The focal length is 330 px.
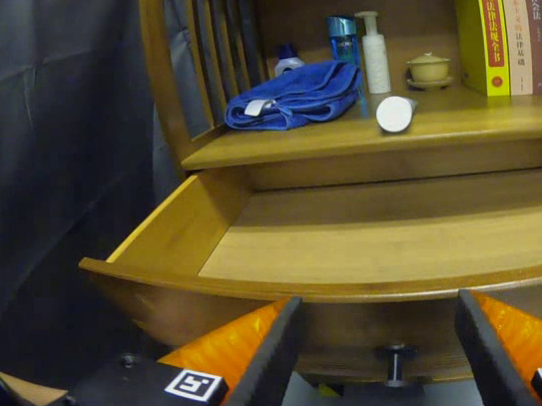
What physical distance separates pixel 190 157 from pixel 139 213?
1.906 feet

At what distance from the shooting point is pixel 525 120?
28.1cm

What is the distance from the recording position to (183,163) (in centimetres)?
42.5

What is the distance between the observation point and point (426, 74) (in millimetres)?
488

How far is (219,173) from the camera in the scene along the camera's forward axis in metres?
0.48

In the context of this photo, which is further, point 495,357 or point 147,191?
point 147,191

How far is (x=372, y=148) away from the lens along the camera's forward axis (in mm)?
336

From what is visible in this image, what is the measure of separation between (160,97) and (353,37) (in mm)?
379

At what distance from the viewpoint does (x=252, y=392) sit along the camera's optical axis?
86mm

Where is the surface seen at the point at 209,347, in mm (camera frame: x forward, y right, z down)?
(116, -29, 64)

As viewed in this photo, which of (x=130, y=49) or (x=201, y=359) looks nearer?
(x=201, y=359)

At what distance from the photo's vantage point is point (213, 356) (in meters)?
0.11

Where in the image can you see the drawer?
(409, 231)

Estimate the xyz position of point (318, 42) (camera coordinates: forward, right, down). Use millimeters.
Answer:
(555, 72, -351)

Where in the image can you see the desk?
(489,120)

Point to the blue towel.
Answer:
(294, 95)

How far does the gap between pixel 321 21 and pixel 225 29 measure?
0.19 m

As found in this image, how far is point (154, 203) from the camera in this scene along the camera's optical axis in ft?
3.21

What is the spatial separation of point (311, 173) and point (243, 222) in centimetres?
14.1
